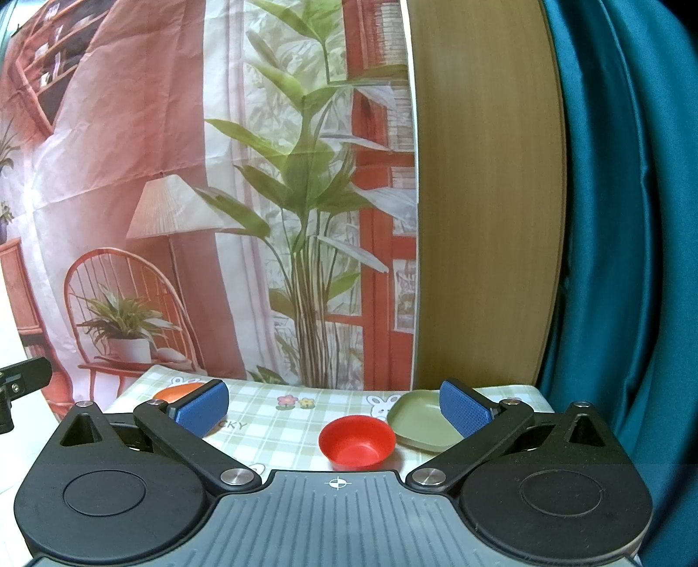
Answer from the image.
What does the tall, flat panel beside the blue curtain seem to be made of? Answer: Wood, or a wood-look board
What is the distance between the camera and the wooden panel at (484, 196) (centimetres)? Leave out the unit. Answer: 57.3
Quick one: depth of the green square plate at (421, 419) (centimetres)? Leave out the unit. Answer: 57.3
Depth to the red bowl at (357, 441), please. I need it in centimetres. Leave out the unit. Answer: 51.5
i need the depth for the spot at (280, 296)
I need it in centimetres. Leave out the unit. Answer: 67.2
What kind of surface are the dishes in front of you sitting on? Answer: They are on a table covered with a pale checked cloth.
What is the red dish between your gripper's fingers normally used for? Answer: Holding food
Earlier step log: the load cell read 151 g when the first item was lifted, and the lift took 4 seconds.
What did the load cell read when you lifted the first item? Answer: 151 g
